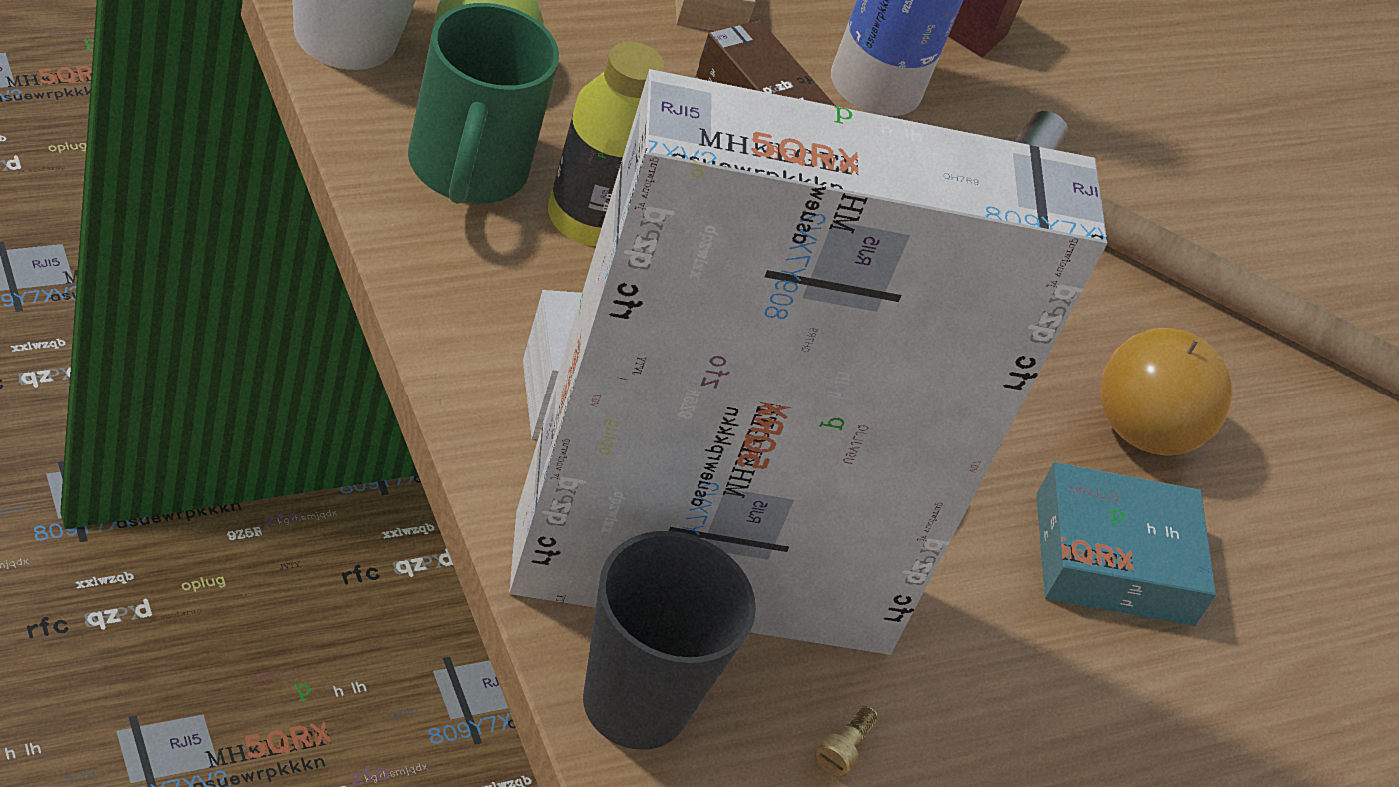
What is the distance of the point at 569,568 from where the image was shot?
1137mm

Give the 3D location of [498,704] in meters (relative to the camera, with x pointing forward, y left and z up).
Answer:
(2.177, 0.185, -0.287)

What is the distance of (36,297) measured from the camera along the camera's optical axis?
2362 millimetres

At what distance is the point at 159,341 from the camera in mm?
2035

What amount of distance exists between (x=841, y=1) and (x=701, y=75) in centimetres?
21.0

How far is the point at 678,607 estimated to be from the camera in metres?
1.116

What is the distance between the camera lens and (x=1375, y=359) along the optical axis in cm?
139.3

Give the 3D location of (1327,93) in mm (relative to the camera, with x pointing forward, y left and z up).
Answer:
(1593, -423, 202)

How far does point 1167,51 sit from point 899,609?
22.86 inches

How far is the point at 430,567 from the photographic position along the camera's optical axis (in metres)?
2.260

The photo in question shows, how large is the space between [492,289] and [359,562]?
1.005m

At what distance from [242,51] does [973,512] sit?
31.91 inches

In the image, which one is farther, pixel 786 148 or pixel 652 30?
pixel 652 30

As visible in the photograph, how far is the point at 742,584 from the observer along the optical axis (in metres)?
1.080

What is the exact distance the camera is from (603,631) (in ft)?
3.477

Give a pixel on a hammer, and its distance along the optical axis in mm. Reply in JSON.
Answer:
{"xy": [1232, 280], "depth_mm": 1405}

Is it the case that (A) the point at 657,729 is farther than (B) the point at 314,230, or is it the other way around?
(B) the point at 314,230

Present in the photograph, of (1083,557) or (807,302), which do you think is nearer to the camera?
(807,302)

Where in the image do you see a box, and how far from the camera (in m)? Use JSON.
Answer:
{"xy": [801, 350], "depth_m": 1.020}
